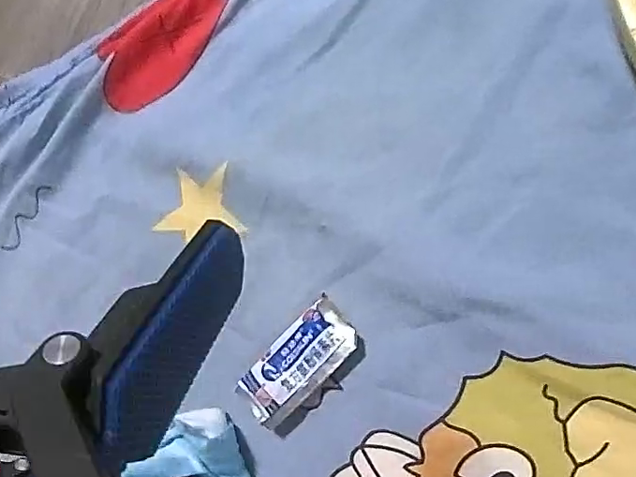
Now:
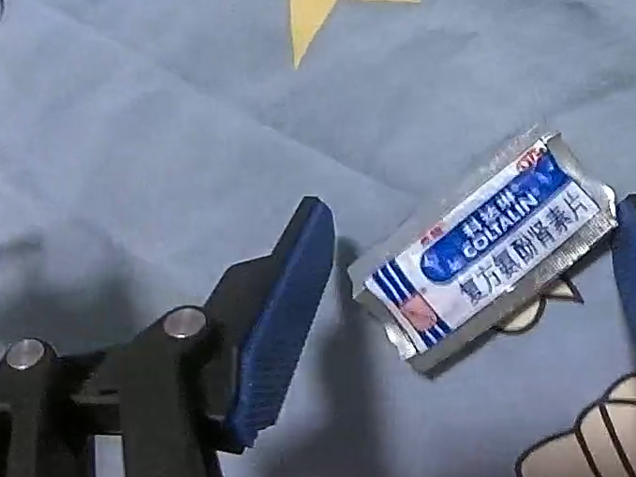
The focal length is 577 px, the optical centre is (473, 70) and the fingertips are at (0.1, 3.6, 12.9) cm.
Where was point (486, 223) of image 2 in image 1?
[291, 349]
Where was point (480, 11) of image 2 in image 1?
[278, 236]
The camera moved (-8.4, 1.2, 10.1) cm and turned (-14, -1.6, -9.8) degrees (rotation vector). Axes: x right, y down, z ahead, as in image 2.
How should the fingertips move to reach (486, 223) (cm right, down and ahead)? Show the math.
Same point in image 1: (291, 349)
Lens distortion: too large to triangulate
Depth by eye ~ 11.6 cm
Right of the camera = (x - centre x) * depth / focal length = (486 - 473) * 11.6 / 577 = 0.3 cm
Down from the camera = (y - centre y) * depth / focal length = (223 - 70) * 11.6 / 577 = 3.1 cm
Offset = (right, down, depth) - fingertips = (0.3, 3.1, 11.6) - (0.1, 3.6, 12.9) = (0.2, -0.5, -1.3) cm
Between the fingers? yes
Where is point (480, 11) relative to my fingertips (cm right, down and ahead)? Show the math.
Same point in image 1: (278, 236)
Lens distortion: too large to triangulate
Depth by eye ~ 13.7 cm
Right of the camera = (x - centre x) * depth / focal length = (480 - 473) * 13.7 / 577 = 0.2 cm
Down from the camera = (y - centre y) * depth / focal length = (11 - 70) * 13.7 / 577 = -1.4 cm
Offset = (right, down, depth) - fingertips = (0.2, -1.4, 13.7) - (0.1, 3.6, 12.9) = (0.1, -5.0, 0.8) cm
Between the fingers? no
